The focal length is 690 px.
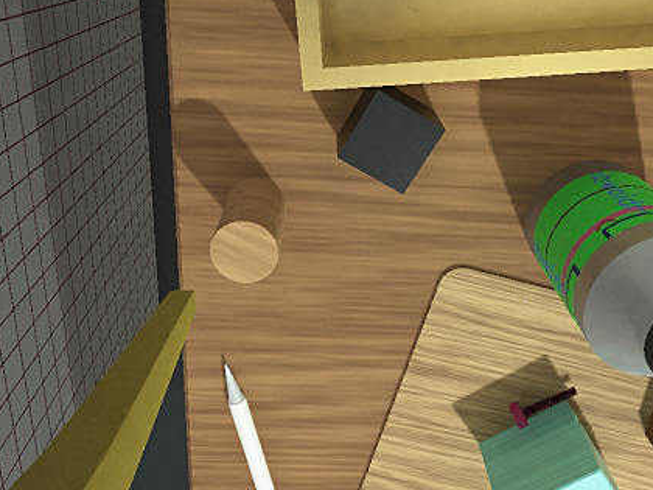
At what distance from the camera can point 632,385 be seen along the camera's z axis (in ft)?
1.047

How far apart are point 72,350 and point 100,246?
15.1cm

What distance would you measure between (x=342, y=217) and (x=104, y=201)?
0.713 m

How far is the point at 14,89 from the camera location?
2.134 ft

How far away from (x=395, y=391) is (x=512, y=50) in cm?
17.0

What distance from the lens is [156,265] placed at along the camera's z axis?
1239 millimetres

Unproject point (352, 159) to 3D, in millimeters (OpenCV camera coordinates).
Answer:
(9, -31, 247)

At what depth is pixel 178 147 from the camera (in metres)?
0.275

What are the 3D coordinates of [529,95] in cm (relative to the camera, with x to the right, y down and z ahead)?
(7.9, -5.8, 26.5)

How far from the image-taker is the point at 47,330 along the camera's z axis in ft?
2.473

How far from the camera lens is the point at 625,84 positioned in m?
0.263

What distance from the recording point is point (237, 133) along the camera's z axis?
27.3cm

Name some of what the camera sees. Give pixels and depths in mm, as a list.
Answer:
- cube [389,136]: 244 mm
- pen [254,455]: 329 mm
- cylinder [249,232]: 241 mm
- bolt [538,405]: 316 mm
- bottle [636,277]: 205 mm

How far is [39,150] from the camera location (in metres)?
0.713
